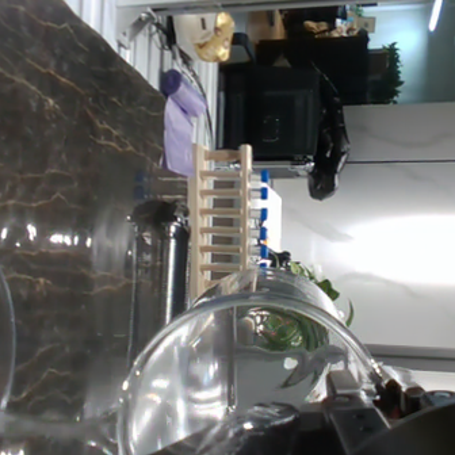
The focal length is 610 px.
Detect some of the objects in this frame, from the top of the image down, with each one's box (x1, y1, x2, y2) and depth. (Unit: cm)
- green plant: [370, 42, 404, 104], 436.0 cm
- wooden rack: [188, 145, 253, 297], 101.3 cm

